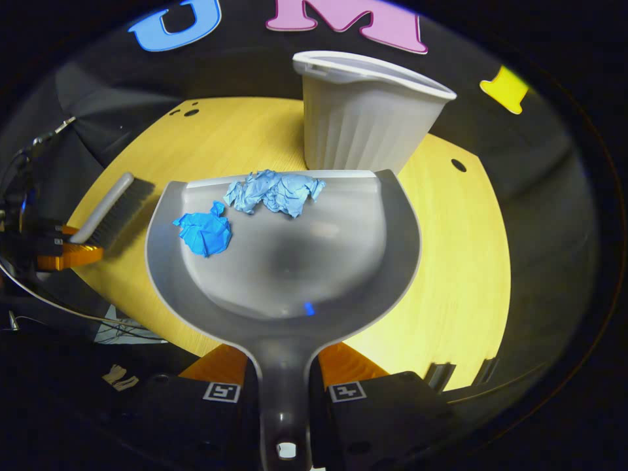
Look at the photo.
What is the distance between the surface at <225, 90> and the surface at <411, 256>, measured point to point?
approx. 745 mm
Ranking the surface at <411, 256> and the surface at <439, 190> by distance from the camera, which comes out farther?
the surface at <439, 190>
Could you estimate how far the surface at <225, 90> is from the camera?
approx. 489 mm
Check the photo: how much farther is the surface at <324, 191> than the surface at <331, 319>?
approx. 49 mm
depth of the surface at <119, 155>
approx. 397 mm
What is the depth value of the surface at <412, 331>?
approx. 256 mm
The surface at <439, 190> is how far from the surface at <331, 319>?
approx. 397 mm
